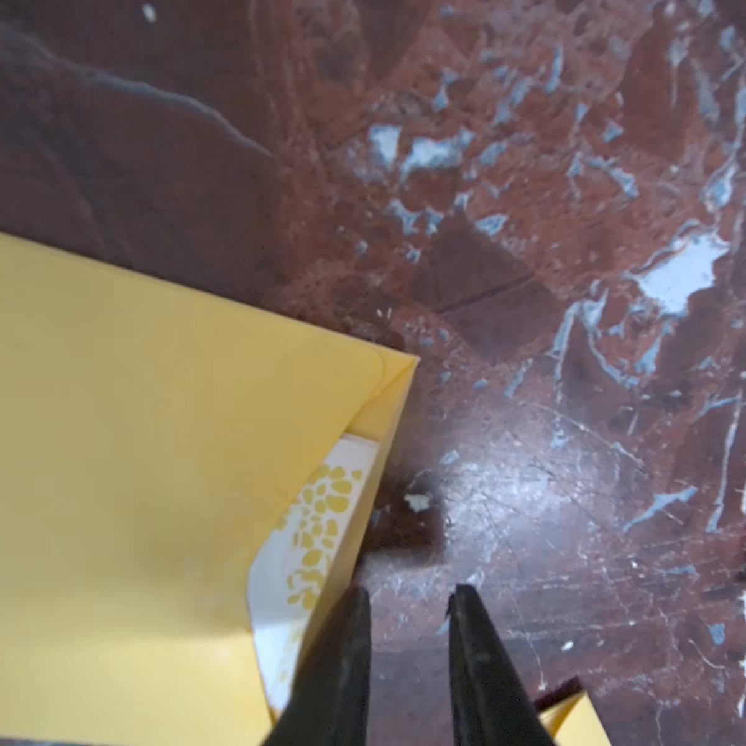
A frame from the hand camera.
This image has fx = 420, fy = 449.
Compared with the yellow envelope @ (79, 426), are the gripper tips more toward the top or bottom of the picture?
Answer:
Bottom.
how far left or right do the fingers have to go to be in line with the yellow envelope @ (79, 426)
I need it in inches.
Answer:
2.5 in to the left.
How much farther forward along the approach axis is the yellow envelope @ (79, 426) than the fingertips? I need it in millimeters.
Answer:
6 mm.
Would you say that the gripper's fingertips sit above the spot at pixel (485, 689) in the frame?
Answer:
Yes.
